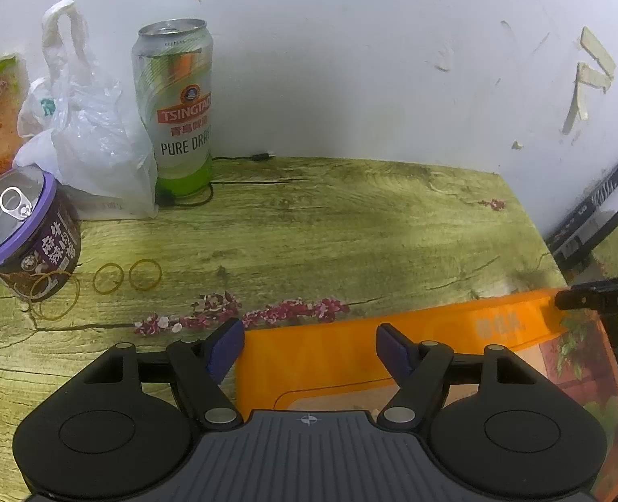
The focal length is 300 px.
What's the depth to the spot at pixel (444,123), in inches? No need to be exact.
The spot at pixel (444,123) sits about 13 inches away.

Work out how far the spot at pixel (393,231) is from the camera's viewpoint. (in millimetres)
The camera is 306 millimetres from the spot at pixel (393,231).

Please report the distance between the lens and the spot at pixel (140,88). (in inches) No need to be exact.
The depth is 7 inches.

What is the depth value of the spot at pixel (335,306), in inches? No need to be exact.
It's 10 inches away.

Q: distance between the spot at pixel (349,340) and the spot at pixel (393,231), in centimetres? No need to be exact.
roughly 17 centimetres

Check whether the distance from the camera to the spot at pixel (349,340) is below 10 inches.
Yes

